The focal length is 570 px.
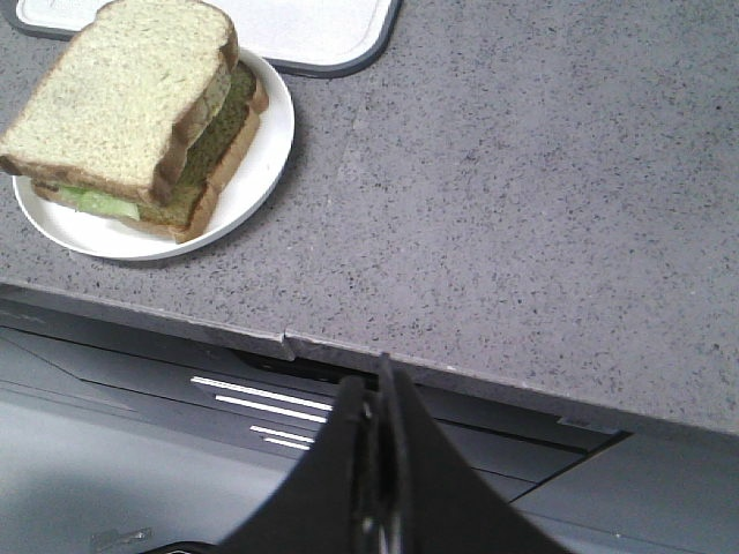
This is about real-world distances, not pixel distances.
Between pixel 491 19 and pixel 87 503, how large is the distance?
1229mm

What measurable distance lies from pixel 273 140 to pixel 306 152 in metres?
0.024

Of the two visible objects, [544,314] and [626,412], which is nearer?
[626,412]

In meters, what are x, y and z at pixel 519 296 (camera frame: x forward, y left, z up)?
(0.328, -0.088, -0.019)

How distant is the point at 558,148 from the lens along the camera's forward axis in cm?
37.5

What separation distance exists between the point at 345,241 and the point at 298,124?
102 mm

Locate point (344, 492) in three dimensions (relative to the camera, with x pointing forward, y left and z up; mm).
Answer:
(73, 3, -29)

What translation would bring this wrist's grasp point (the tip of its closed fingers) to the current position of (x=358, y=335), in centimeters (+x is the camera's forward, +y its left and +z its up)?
(20.7, 0.7, -0.9)

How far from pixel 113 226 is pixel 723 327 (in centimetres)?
36.2

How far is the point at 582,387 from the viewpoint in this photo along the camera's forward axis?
0.301 m

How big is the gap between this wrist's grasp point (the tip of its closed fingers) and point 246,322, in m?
0.227

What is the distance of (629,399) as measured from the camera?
297 millimetres

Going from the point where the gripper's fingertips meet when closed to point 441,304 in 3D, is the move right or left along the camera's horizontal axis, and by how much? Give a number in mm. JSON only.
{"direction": "right", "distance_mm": 41}

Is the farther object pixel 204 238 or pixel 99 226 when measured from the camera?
pixel 99 226

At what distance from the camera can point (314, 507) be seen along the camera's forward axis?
0.230 ft

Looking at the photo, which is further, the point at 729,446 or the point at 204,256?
the point at 204,256

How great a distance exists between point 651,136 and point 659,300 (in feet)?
0.387

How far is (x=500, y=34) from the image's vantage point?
1.399 ft

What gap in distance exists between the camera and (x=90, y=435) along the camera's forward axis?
4.152 feet

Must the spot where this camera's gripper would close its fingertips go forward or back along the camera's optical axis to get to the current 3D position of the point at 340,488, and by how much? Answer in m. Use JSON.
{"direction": "back", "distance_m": 0.042}

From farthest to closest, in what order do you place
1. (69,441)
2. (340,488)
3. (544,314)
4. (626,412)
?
(69,441), (544,314), (626,412), (340,488)

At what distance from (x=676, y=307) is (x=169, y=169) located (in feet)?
0.949

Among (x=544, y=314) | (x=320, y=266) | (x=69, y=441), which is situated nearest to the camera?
(x=544, y=314)

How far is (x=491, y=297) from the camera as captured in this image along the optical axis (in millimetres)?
329

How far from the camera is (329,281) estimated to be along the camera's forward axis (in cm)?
34.0

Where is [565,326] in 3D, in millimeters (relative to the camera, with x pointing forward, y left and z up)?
(318, -111, -35)

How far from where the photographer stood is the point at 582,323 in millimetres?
318
